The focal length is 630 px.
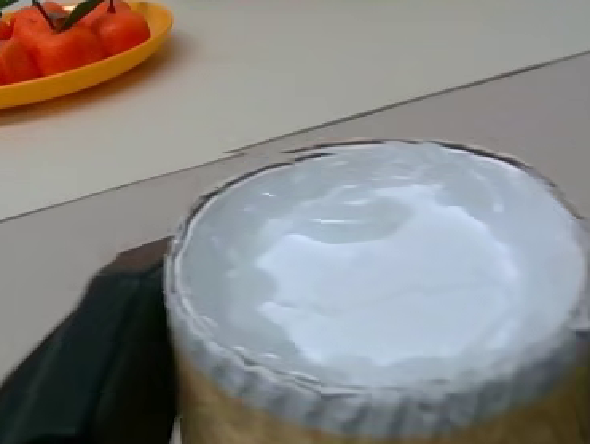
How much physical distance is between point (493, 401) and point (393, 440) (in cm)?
1.1

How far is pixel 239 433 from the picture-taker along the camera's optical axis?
0.069m

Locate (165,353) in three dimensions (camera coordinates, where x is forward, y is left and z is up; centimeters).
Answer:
(8.0, 1.6, -1.7)

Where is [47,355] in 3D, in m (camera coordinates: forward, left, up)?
(0.068, 0.026, -0.014)

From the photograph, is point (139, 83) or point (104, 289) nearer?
point (104, 289)

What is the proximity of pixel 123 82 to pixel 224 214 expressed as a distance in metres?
0.350

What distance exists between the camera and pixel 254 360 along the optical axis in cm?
6.6

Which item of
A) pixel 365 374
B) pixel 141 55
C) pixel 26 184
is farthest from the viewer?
pixel 141 55

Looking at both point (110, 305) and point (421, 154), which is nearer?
point (110, 305)

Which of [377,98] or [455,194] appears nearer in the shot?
[455,194]

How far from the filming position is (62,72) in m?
0.382

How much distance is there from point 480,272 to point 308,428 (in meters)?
0.029

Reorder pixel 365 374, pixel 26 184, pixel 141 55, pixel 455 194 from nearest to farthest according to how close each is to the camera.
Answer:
pixel 365 374, pixel 455 194, pixel 26 184, pixel 141 55

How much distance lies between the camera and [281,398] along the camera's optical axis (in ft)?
0.209

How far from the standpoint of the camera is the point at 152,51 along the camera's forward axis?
0.416m

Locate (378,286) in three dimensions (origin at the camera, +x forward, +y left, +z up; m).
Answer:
(0.076, -0.010, -0.008)

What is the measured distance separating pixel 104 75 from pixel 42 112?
0.140ft

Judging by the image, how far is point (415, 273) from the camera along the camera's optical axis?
0.255 ft

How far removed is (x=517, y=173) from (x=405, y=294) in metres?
0.030

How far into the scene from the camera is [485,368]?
0.063m

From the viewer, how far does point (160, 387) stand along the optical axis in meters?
0.077

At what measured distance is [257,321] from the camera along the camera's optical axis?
7.2 centimetres

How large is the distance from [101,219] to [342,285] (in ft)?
0.673
